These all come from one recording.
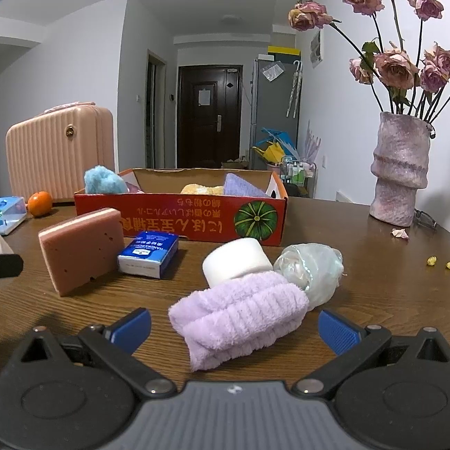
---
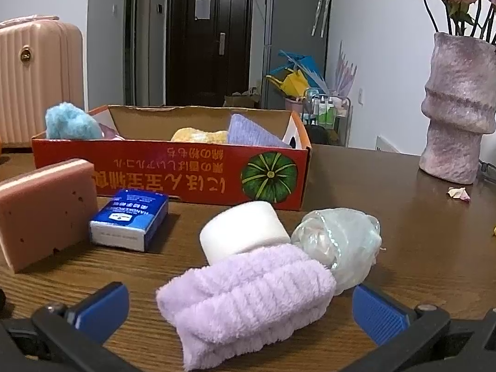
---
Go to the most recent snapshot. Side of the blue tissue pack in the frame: left.
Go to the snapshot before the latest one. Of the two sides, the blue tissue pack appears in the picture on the left.
